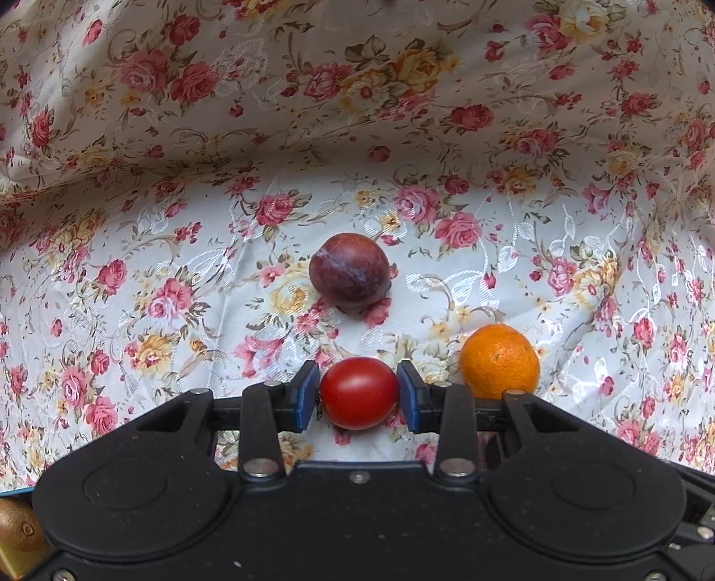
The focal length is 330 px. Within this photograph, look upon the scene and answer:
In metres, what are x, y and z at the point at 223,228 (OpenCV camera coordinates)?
(-0.081, -0.037, 0.184)

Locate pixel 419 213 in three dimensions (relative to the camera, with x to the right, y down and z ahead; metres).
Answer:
(0.035, -0.046, 0.192)

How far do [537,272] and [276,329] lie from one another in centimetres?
15.9

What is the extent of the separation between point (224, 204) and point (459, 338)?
0.523 feet

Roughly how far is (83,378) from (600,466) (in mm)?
253

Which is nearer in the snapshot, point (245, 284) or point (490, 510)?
point (490, 510)

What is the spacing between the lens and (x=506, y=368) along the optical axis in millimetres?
135

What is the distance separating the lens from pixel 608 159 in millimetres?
176

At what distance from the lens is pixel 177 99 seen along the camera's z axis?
14.1 centimetres

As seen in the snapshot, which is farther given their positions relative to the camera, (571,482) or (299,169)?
(299,169)

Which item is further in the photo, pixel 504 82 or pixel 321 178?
pixel 321 178

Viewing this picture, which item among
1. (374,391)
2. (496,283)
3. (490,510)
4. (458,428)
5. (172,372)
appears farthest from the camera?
(496,283)

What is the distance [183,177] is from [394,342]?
0.175 metres

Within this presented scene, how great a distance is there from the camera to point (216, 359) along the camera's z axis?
164 mm

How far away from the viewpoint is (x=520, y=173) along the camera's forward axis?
0.643ft

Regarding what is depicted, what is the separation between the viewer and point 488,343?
142 mm

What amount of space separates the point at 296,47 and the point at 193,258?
0.423ft

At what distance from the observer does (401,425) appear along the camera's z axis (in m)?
0.162

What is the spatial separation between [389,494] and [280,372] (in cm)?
12.2

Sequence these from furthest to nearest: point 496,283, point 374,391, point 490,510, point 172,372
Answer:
point 496,283 → point 172,372 → point 374,391 → point 490,510

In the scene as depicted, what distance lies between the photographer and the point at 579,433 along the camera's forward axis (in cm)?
6.3

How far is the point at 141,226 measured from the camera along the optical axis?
0.182 meters

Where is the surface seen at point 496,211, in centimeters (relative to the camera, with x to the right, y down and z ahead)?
(8.7, -5.1, 19.7)
